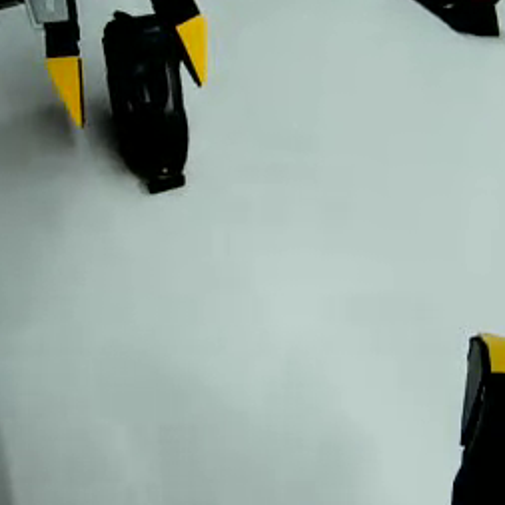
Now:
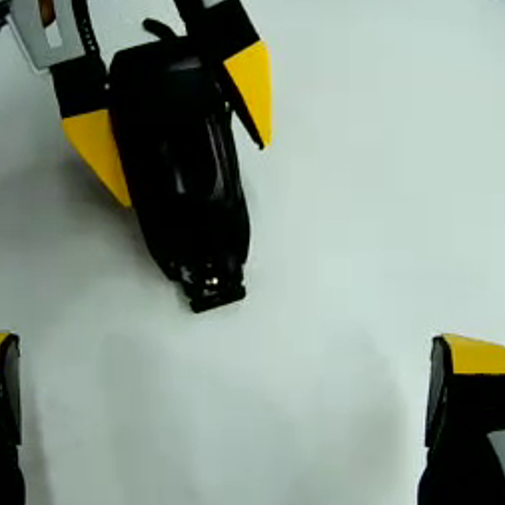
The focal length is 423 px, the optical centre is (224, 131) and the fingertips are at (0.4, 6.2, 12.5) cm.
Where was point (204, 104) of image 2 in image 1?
[163, 51]
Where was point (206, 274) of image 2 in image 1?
[159, 164]
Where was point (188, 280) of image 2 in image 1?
[142, 171]
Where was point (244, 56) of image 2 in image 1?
[189, 24]
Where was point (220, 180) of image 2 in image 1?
[171, 102]
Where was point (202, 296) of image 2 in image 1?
[157, 179]
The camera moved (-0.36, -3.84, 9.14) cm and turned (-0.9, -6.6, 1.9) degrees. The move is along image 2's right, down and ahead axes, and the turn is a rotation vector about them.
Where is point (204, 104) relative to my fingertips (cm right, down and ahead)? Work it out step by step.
In image 1: (163, 51)
Lens distortion: small
With the camera's turn undone = (163, 51) rotated by (0.9, 6.6, -1.9) degrees = (209, 46)
Disparity in y = 46 − 104 = -58 px
Pixels from centre = 46 − 131 = -85 px
Depth = (focal length × move down − pixels from centre × move ahead) ÷ disparity = (423 × (-3.84) − (-85) × 9.14) ÷ (-58) = (-1624.32 − (-776.9)) ÷ (-58) = -847.42 ÷ (-58) = 14.6 cm
Right of the camera = (x − centre x) × depth ÷ focal length = (204 − 224) × 14.6 ÷ 423 = -0.7 cm
Down from the camera = (y − centre y) × depth ÷ focal length = (104 − 131) × 14.6 ÷ 423 = -0.9 cm
From the fingertips = (right, down, depth) − fingertips = (-0.7, -0.9, 14.6) − (0.4, 6.2, 12.5) = (-1.1, -7.1, 2.1) cm
If I closed now, would that point be between the fingertips? no
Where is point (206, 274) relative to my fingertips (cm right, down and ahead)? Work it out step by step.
In image 1: (159, 164)
Lens distortion: small
With the camera's turn undone = (159, 164) rotated by (0.9, 6.6, -1.9) degrees = (209, 158)
Disparity in y = 158 − 274 = -116 px
Pixels from centre = 158 − 131 = 27 px
Depth = (focal length × move down − pixels from centre × move ahead) ÷ disparity = (423 × (-3.84) − 27 × 9.14) ÷ (-116) = (-1624.32 − 246.78) ÷ (-116) = -1871.1 ÷ (-116) = 16.1 cm
Right of the camera ≈ -0.7 cm
Down from the camera ≈ 5.7 cm
From the fingertips = (right, down, depth) − fingertips = (-0.7, 5.7, 16.1) − (0.4, 6.2, 12.5) = (-1.1, -0.5, 3.6) cm
If I closed now, would that point be between the fingertips? no
